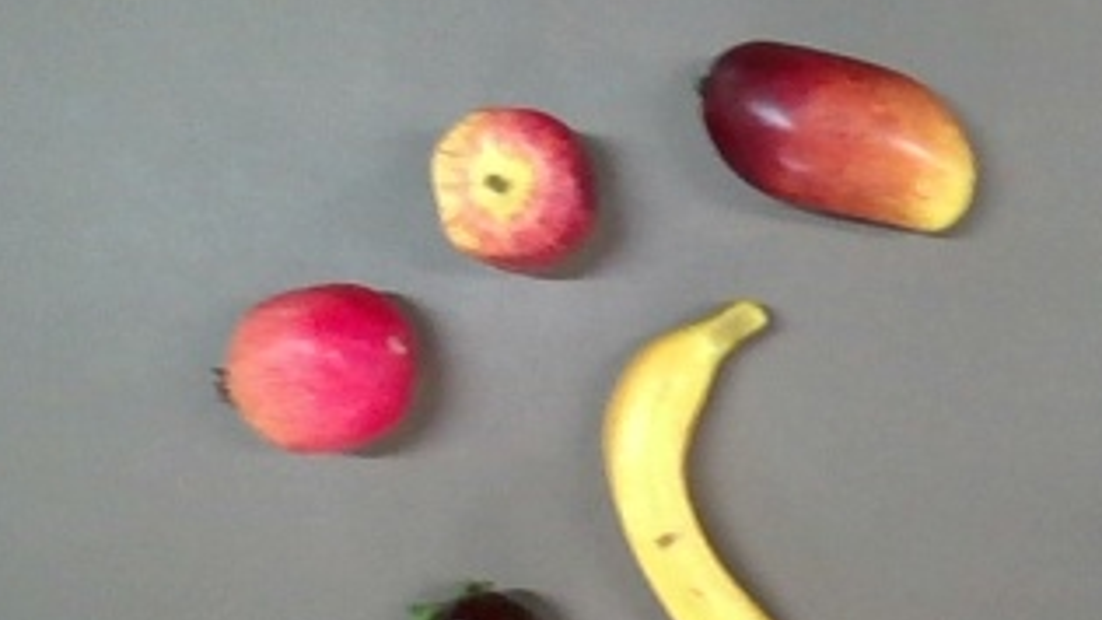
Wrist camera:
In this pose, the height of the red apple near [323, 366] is 67 millimetres.
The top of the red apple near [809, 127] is 55 millimetres above the table.
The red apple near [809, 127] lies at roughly 554 millimetres from the camera.
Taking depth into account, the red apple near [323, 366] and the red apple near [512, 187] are 109 millimetres apart.
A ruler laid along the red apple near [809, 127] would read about 119 millimetres.
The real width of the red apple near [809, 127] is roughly 61 millimetres.
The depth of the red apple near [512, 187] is 558 millimetres.
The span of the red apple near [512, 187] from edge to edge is 66 millimetres.
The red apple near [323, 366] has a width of 78 millimetres.
